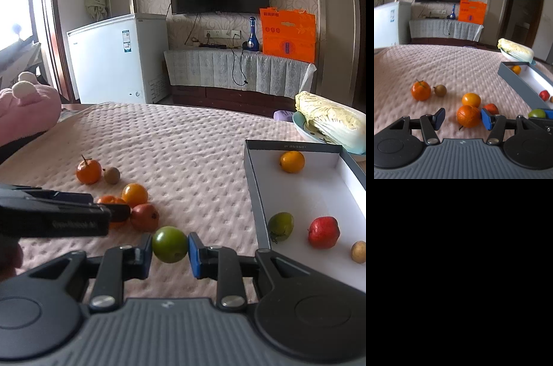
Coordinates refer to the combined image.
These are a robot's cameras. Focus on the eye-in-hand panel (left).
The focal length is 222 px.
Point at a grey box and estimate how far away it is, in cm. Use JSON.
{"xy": [255, 190], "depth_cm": 22.9}
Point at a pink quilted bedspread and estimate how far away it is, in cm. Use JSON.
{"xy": [180, 140], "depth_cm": 40.2}
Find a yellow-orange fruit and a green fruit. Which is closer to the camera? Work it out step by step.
Yellow-orange fruit: pixel (292, 162), depth ~ 27.9 cm
Green fruit: pixel (169, 244), depth ~ 12.9 cm
Compare the depths: 12.9 < 27.9
Closer: green fruit
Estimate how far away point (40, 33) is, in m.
1.597
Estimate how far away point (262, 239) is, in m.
0.191
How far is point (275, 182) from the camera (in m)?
0.279
